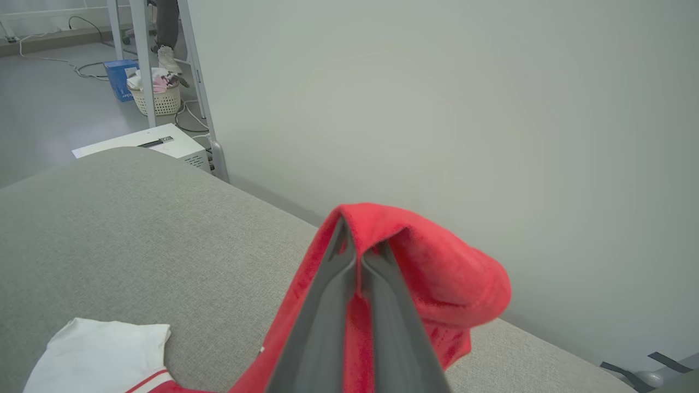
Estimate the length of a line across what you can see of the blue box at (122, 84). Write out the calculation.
Real size: about 22.0 cm
Endpoints: (120, 60), (125, 101)
Size in pixels = sqrt((125 - 120)^2 + (101 - 60)^2) = 41 px
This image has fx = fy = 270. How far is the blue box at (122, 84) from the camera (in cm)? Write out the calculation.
Distance from the camera = focal length * real size / size in pixels = 270 * 22.0 / 41 = 144.9 cm
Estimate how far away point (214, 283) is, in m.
0.352
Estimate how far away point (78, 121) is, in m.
1.302
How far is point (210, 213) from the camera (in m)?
0.451
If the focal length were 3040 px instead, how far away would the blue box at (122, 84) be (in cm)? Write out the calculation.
Distance from the camera = focal length * real size / size in pixels = 3040 * 22.0 / 41 = 1631.2 cm
